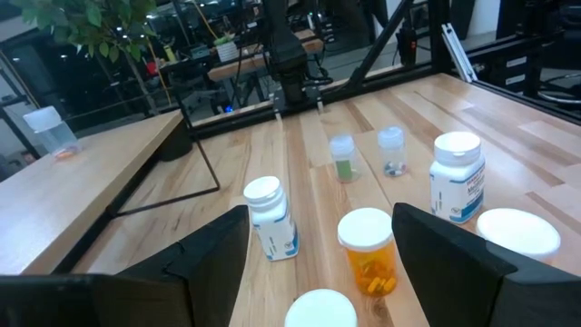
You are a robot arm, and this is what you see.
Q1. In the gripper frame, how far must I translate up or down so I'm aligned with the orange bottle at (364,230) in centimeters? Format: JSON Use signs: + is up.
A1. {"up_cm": -7.1}

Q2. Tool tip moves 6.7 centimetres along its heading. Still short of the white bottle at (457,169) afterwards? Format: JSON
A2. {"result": true}

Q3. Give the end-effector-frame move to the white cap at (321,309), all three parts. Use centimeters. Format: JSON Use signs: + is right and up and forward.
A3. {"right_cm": 0.7, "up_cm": -9.1, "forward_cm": 4.5}

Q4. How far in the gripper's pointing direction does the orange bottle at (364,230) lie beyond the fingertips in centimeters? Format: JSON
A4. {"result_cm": 10.4}

